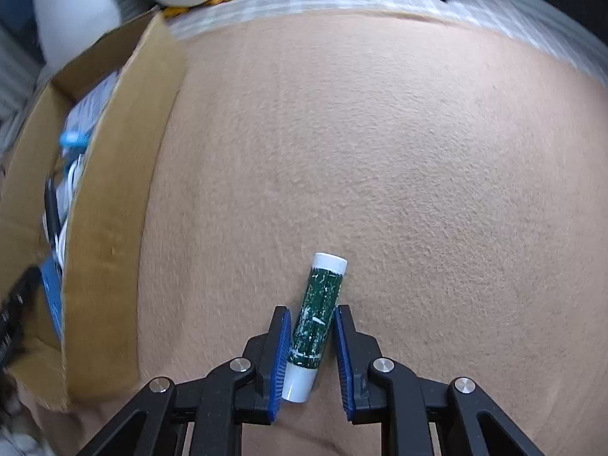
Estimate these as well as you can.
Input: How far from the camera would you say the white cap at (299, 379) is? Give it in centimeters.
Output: 11 centimeters.
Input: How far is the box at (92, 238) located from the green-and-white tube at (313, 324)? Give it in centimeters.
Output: 11 centimeters.
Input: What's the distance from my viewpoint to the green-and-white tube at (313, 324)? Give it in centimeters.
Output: 11 centimeters.
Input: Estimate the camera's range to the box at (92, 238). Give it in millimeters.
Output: 94 millimeters.
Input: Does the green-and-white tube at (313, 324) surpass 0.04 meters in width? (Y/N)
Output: N.
